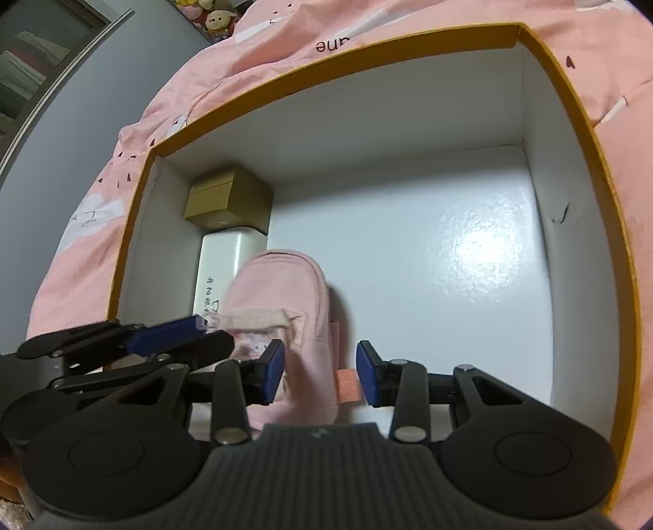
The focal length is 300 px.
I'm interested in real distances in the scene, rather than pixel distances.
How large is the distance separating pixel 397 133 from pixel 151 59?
1716 mm

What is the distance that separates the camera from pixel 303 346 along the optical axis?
0.173 metres

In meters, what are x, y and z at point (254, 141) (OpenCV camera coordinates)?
(-0.054, -0.105, 0.218)

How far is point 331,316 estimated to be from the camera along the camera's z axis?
226 millimetres

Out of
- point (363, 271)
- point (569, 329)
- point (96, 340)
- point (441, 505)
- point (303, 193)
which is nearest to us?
point (441, 505)

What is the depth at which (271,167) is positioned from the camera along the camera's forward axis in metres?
0.254

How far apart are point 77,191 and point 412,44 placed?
1.434 metres

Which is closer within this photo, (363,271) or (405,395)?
(405,395)

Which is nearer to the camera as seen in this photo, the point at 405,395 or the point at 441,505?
the point at 441,505

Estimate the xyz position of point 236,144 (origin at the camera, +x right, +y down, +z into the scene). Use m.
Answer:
(-0.069, -0.105, 0.221)

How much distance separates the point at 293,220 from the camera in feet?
0.874

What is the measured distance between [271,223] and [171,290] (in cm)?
11.0

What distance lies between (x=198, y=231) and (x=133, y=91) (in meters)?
1.475

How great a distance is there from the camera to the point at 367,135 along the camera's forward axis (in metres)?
0.206

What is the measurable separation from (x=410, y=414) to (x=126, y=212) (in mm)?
468

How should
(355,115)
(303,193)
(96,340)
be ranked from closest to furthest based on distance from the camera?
(96,340), (355,115), (303,193)

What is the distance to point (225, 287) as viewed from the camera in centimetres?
25.1

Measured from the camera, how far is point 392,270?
214 millimetres

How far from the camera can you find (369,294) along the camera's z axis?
0.217 m

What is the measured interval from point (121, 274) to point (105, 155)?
134.0cm

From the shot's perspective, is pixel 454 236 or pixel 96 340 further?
pixel 454 236

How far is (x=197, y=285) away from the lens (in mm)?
266

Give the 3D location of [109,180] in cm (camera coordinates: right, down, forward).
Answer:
(-38.6, -17.3, 43.5)
